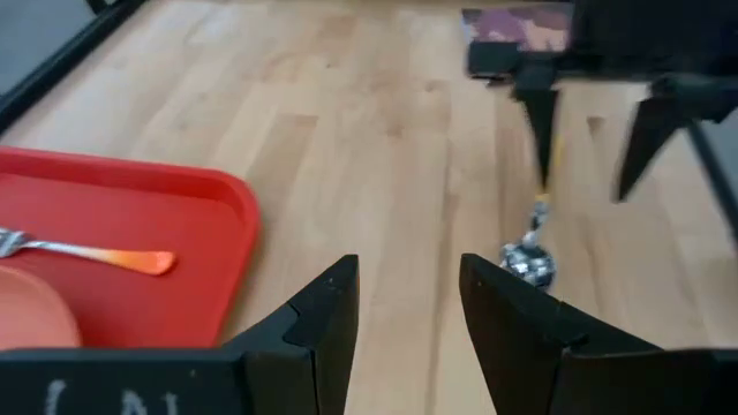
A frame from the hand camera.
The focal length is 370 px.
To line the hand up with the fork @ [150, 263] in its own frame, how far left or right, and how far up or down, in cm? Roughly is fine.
20 to the left, then 9 down

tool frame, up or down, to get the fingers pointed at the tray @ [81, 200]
down

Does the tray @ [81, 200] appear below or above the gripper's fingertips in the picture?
above

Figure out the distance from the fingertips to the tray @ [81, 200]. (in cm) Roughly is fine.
39

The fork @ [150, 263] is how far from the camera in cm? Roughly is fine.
31

